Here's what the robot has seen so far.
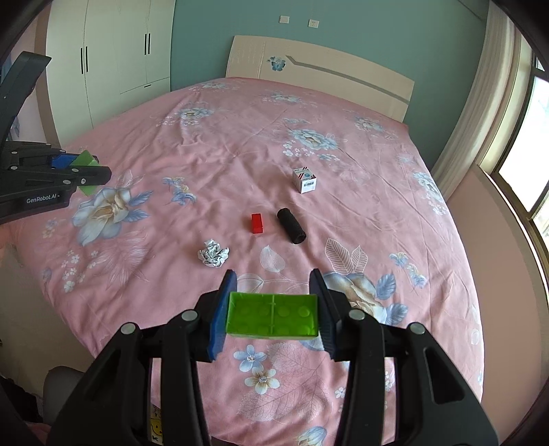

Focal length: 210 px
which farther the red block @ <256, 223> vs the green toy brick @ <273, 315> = the red block
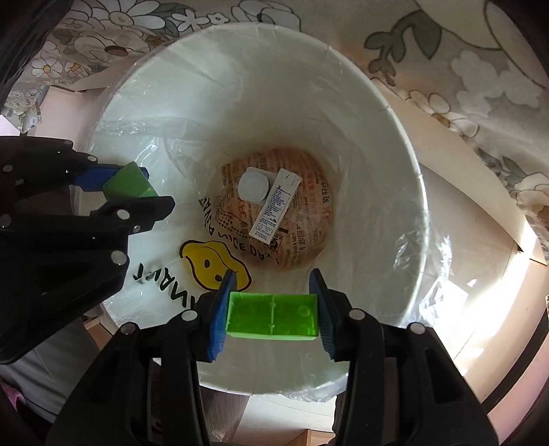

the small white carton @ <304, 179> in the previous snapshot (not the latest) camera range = 53.5 cm
